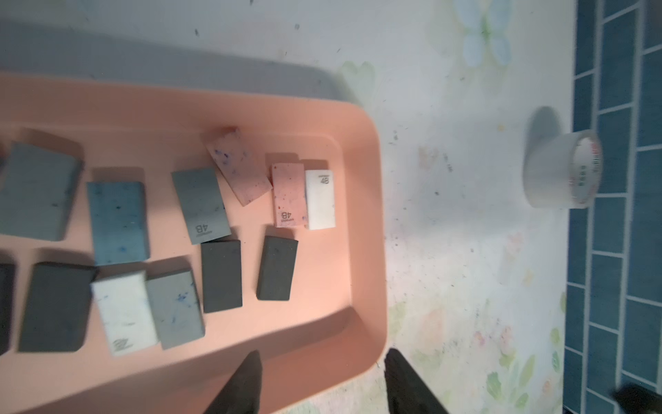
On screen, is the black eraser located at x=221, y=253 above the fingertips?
Yes
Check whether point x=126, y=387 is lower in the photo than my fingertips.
Yes
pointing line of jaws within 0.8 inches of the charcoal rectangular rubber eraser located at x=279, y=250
No
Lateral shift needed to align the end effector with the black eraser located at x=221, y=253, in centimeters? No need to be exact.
Left by 7 centimeters
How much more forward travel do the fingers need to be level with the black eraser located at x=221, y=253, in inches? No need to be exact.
3 inches
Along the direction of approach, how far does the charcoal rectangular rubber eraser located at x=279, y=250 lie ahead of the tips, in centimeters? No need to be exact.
8 centimeters
